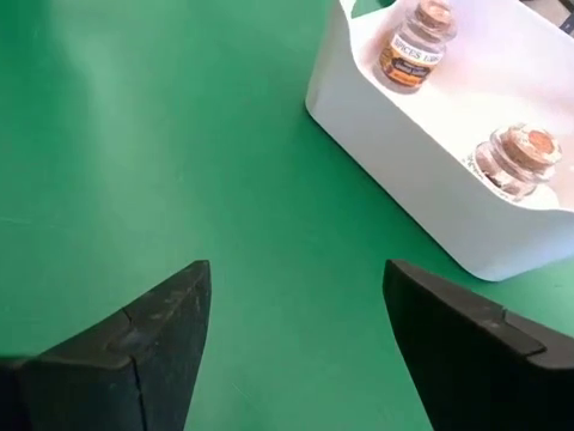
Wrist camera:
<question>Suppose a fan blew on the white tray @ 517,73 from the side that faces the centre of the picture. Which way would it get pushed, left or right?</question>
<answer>right</answer>
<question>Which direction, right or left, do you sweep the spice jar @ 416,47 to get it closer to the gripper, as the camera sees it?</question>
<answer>left</answer>
